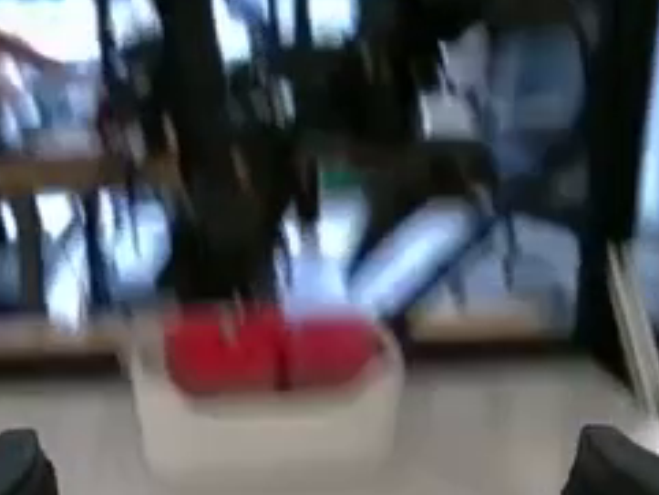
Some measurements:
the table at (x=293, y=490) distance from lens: 61.5 cm
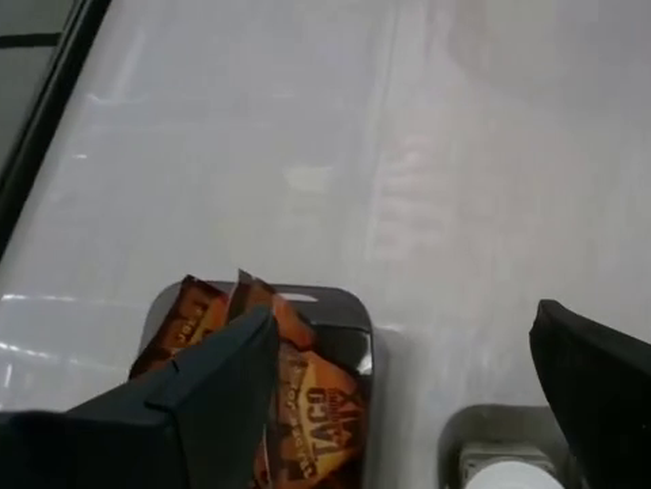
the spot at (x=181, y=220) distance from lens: 39.9 cm
